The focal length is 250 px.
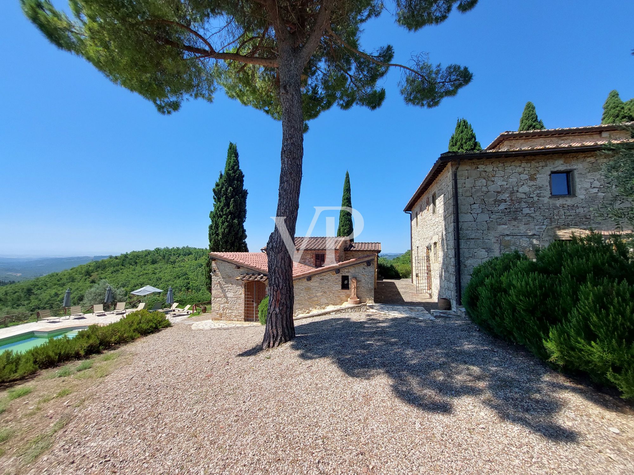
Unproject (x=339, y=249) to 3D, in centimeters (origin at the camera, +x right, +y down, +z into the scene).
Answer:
(139, 75, 1565)

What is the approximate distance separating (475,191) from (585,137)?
7604 millimetres

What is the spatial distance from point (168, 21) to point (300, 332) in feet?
25.2

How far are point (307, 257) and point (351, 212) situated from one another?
1029 centimetres

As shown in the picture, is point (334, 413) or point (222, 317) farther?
point (222, 317)

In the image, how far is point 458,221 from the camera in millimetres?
7242

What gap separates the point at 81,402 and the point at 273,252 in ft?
10.9

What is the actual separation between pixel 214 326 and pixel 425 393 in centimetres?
1034

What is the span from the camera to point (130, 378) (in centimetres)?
392

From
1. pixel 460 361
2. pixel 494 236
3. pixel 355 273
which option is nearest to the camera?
pixel 460 361

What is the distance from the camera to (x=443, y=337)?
475 centimetres

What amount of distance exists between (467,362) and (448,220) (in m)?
5.13

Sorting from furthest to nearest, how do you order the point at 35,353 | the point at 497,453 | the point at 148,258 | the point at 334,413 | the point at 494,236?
the point at 148,258
the point at 494,236
the point at 35,353
the point at 334,413
the point at 497,453

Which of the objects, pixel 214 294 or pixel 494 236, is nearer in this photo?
pixel 494 236

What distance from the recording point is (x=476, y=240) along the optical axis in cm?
725

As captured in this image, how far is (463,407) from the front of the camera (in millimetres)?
2615

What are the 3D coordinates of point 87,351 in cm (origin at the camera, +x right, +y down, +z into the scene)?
(-502, 249, 542)

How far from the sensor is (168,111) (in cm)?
729

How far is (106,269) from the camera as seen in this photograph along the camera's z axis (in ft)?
115

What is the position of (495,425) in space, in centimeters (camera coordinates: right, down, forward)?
(169, 178, 235)

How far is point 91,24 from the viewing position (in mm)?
5426

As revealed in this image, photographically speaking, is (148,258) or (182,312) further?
(148,258)

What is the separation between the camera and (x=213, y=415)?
2.77m
